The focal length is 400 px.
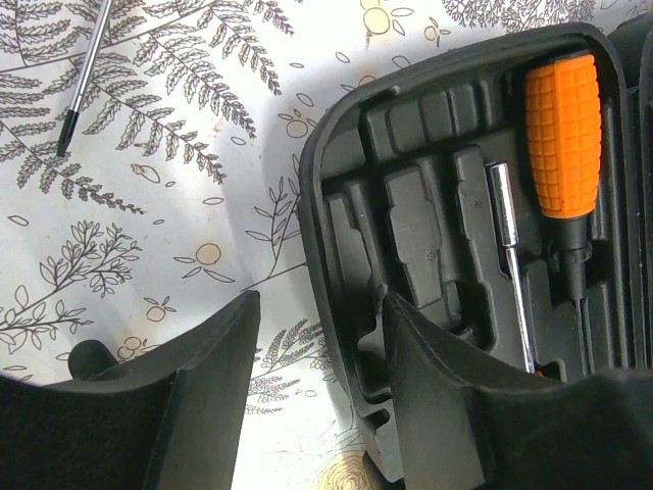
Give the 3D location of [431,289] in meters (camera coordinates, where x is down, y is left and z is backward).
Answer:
(0.014, -0.038, -0.148)

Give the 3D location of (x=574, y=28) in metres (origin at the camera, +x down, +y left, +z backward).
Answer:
(-0.082, -0.091, -0.145)

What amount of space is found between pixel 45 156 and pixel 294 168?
79mm

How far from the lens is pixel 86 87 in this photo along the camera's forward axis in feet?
0.382

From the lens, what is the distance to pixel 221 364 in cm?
9.8

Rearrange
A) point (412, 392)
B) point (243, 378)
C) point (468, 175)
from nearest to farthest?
point (412, 392) → point (243, 378) → point (468, 175)

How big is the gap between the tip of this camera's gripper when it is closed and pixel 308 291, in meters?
0.010

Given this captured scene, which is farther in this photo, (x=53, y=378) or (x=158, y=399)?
(x=53, y=378)

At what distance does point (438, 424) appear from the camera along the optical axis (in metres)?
0.078

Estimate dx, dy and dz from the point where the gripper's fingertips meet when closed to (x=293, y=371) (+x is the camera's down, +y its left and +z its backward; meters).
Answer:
(0.031, 0.011, -0.012)

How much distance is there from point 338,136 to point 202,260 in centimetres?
6.6

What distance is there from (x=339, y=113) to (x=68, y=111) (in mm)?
78

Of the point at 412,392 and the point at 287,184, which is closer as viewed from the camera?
the point at 412,392

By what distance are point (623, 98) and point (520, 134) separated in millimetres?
42

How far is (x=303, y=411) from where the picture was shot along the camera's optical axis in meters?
0.166

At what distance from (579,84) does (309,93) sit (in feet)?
0.330

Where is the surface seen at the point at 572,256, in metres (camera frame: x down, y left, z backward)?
(0.003, -0.108, -0.173)

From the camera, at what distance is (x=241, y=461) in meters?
0.160

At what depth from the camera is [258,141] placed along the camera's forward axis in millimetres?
141

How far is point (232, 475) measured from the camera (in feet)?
0.362

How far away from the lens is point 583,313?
0.185 meters

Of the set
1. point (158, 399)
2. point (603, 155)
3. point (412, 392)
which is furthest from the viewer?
point (603, 155)

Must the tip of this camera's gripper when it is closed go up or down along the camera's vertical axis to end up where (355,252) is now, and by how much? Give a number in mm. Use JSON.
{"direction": "up", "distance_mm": 18}

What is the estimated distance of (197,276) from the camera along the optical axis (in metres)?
0.141

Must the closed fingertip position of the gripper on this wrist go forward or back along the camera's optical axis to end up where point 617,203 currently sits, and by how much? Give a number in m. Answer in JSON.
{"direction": "forward", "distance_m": 0.025}

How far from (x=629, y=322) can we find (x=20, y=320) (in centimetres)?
25.9

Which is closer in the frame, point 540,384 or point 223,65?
point 540,384
